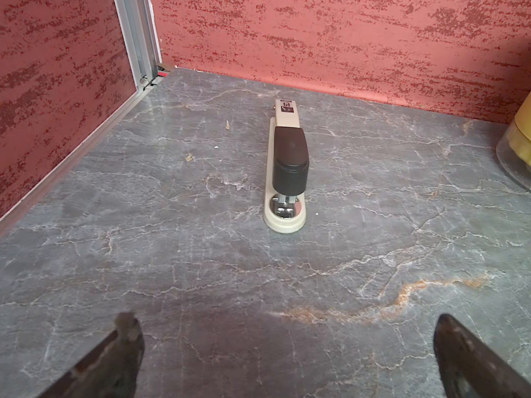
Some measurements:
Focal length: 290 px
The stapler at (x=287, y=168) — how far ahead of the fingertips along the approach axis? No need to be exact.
13 centimeters.

